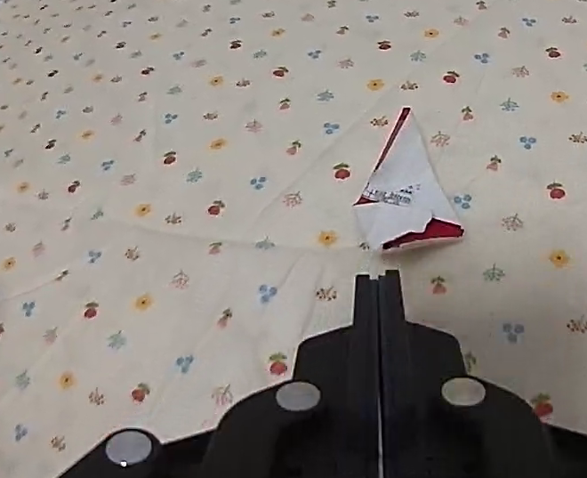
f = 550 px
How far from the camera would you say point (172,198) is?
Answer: about 9.8 in
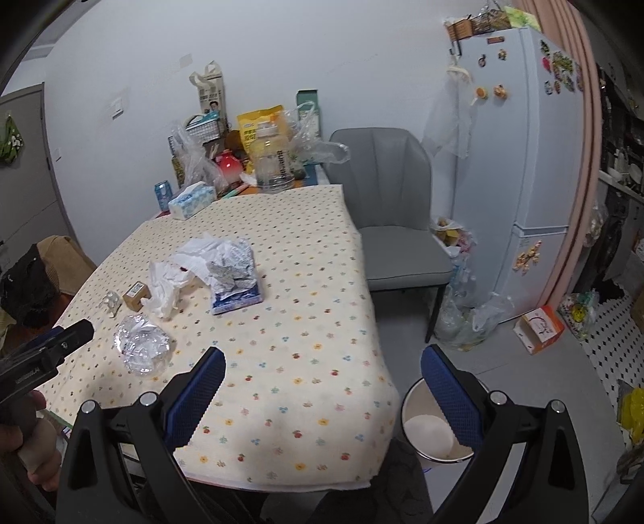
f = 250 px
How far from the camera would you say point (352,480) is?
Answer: about 5.8 in
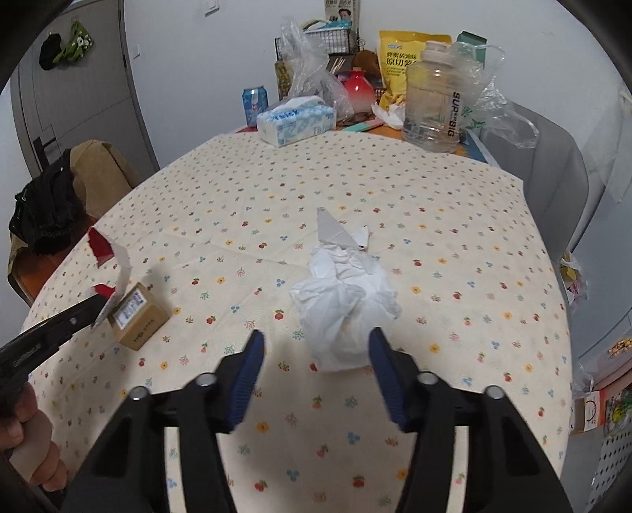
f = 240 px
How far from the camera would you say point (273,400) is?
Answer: about 5.3 in
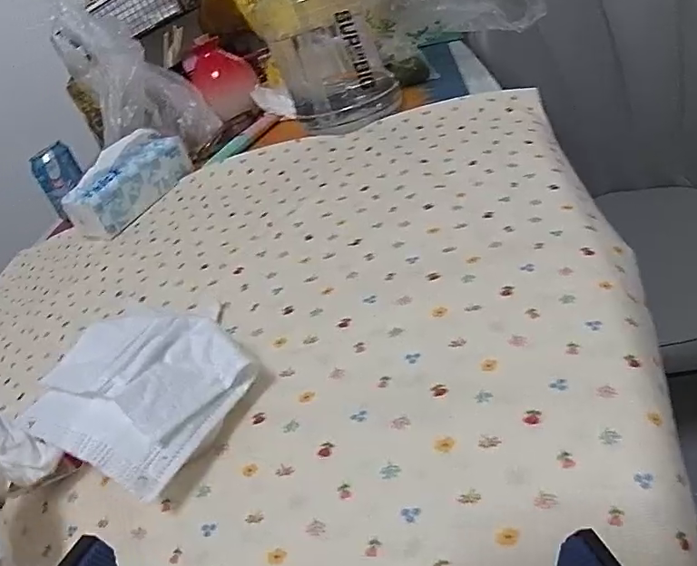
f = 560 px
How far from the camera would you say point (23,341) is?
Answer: about 18.3 in
